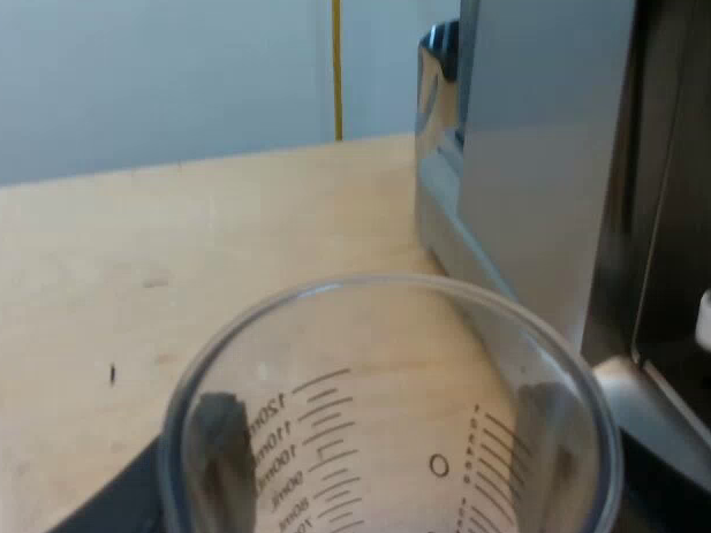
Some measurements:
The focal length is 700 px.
which farther the surface at column 539, row 520 or the espresso machine at column 536, row 166: The espresso machine at column 536, row 166
depth of the surface at column 613, row 442: 9.1 cm
point-to-point distance the surface at column 613, row 442–the surface at column 19, row 124: 97.2 cm
the wooden table at column 156, row 257 depth from viewpoint: 39.7 cm
Distance (the espresso machine at column 536, row 166, the wooden table at column 156, row 257): 23.4 cm
